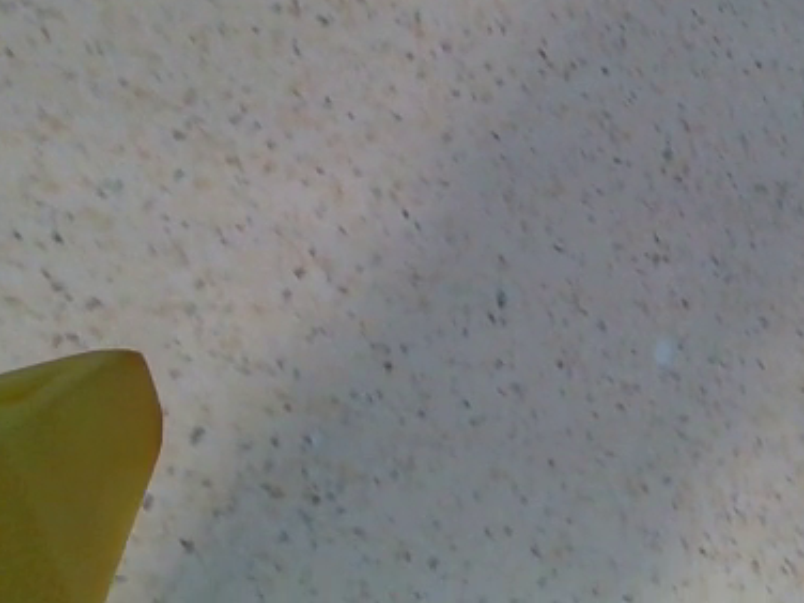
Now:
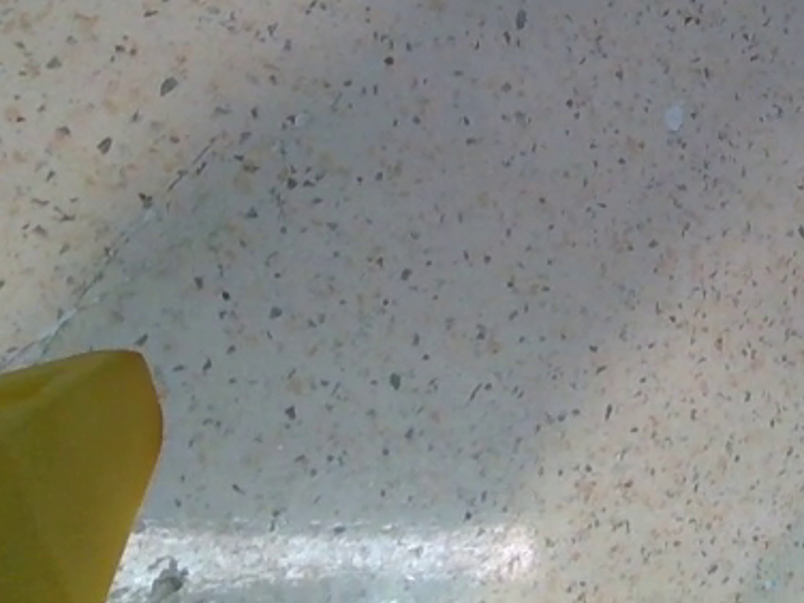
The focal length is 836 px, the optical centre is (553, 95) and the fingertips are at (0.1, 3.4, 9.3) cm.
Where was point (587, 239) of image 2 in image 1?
[601, 491]
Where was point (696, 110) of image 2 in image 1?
[682, 341]
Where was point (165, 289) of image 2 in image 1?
out of view
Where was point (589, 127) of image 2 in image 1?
[583, 382]
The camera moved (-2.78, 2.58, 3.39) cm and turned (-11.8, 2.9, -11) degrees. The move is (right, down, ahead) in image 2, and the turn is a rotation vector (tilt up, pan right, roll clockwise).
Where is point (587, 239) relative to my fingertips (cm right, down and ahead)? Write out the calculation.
Same point in image 1: (601, 491)
Lens distortion: small
With the camera's turn undone = (601, 491) rotated by (11.8, -2.9, 11) degrees = (502, 295)
Shift in x = 502 - 587 = -85 px
Pixels from centre = 502 - 553 = -51 px
Depth = (focal length × move right - pixels from centre × move ahead) / shift = (836 × (-2.78) - (-51) × 3.39) / (-85) = (-2324.08 - (-172.89)) / (-85) = -2151.19 / (-85) = 25.3 cm
Right of the camera = (x - centre x) × depth / focal length = (587 - 553) × 25.3 / 836 = 1.0 cm
Down from the camera = (y - centre y) × depth / focal length = (239 - 95) × 25.3 / 836 = 4.4 cm
Offset = (right, down, depth) - fingertips = (1.0, 4.4, 25.3) - (0.1, 3.4, 9.3) = (0.9, 1.0, 16.0) cm
Would closing now pinch that exact spot? no
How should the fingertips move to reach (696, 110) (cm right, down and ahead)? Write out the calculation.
Same point in image 1: (682, 341)
Lens distortion: small
With the camera's turn undone = (682, 341) rotated by (11.8, -2.9, 11) degrees = (604, 177)
Shift in x = 604 - 696 = -92 px
Pixels from centre = 604 - 553 = 51 px
Depth = (focal length × move right - pixels from centre × move ahead) / shift = (836 × (-2.78) - 51 × 3.39) / (-92) = (-2324.08 - 172.89) / (-92) = -2496.97 / (-92) = 27.1 cm
Right of the camera = (x - centre x) × depth / focal length = (696 - 553) × 27.1 / 836 = 4.6 cm
Down from the camera = (y - centre y) × depth / focal length = (110 - 95) × 27.1 / 836 = 0.5 cm
Offset = (right, down, depth) - fingertips = (4.6, 0.5, 27.1) - (0.1, 3.4, 9.3) = (4.5, -2.9, 17.8) cm
Would closing now pinch that exact spot? no
